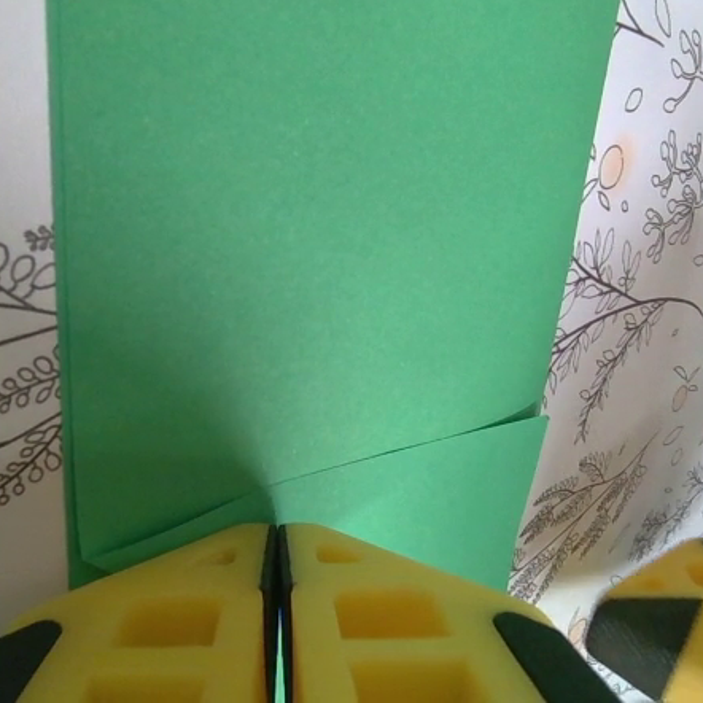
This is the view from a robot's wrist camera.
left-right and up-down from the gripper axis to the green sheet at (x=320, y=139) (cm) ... right: 0.5; up: 5.8
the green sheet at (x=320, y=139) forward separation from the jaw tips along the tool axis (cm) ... 1.4
